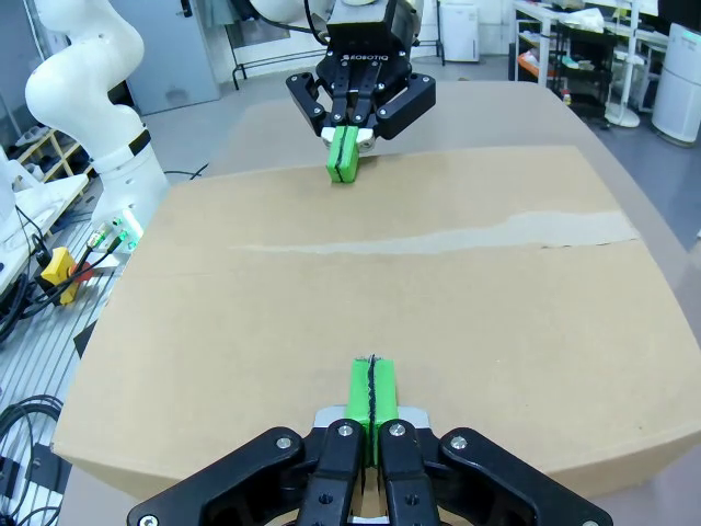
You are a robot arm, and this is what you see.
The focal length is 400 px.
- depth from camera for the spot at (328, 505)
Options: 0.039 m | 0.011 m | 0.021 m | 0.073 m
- 0.073 m
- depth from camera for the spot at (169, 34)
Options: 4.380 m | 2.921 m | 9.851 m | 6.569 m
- 2.921 m
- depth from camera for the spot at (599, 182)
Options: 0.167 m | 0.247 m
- 0.247 m
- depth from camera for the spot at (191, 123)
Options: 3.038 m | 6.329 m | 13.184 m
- 3.038 m
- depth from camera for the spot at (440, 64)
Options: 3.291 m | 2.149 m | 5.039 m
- 3.291 m
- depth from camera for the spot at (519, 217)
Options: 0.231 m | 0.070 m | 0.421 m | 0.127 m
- 0.231 m
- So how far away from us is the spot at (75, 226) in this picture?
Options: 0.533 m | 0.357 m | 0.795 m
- 0.795 m
